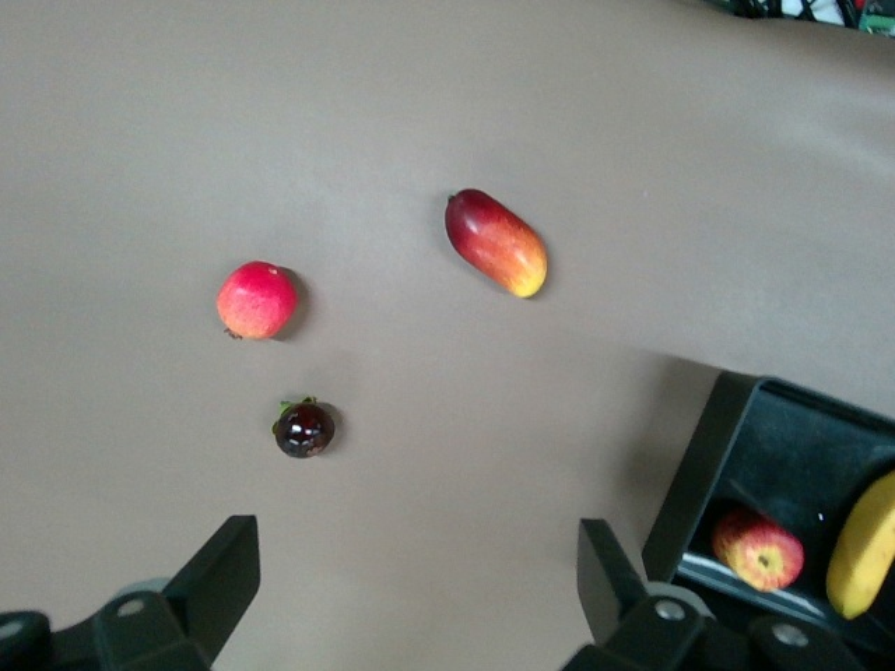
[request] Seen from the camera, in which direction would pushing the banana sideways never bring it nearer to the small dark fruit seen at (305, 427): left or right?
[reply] Right
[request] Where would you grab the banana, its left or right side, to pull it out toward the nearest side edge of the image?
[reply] Right
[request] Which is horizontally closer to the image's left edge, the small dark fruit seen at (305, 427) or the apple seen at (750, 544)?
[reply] The small dark fruit
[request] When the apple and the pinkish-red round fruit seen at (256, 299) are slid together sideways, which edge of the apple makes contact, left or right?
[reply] Left
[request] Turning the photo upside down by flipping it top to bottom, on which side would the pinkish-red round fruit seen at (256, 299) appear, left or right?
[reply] Left
